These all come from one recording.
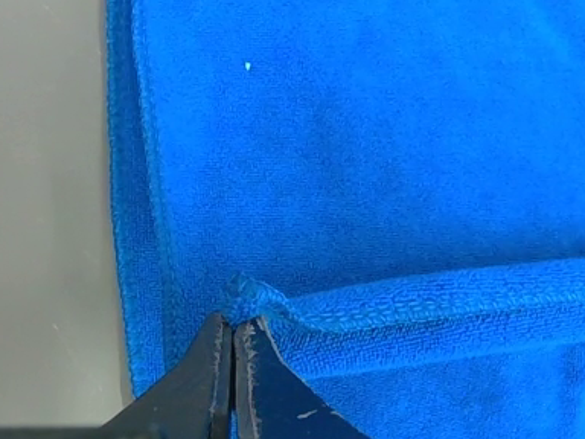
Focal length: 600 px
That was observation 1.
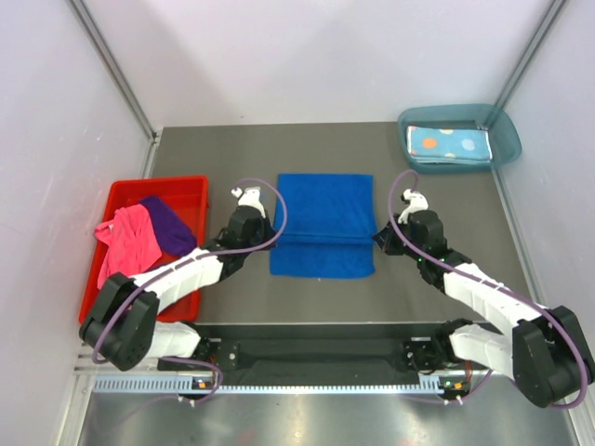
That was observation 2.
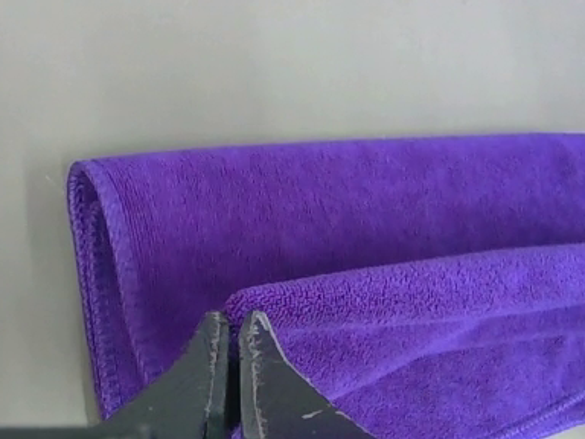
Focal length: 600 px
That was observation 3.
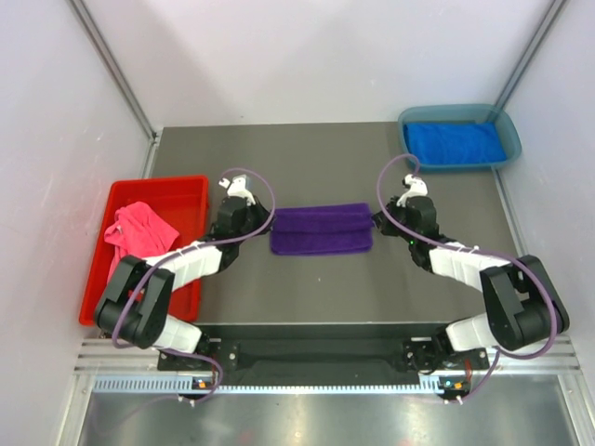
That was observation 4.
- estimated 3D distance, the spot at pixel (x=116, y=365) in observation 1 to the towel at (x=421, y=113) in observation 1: 0.144 m
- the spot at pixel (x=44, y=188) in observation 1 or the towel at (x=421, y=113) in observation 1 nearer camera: The spot at pixel (x=44, y=188) in observation 1
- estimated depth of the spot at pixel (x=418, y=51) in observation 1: 0.232 m
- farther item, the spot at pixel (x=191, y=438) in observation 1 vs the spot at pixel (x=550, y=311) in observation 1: The spot at pixel (x=550, y=311) in observation 1
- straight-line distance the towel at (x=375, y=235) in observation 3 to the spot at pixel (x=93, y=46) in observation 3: 0.130 m
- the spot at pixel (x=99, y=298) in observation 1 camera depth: 0.196 m
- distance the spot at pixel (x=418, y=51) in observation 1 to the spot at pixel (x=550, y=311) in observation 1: 0.105 m
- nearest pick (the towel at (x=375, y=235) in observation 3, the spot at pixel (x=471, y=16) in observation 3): The towel at (x=375, y=235) in observation 3
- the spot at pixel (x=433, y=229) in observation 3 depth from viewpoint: 0.259 m
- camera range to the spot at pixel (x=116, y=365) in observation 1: 0.197 m
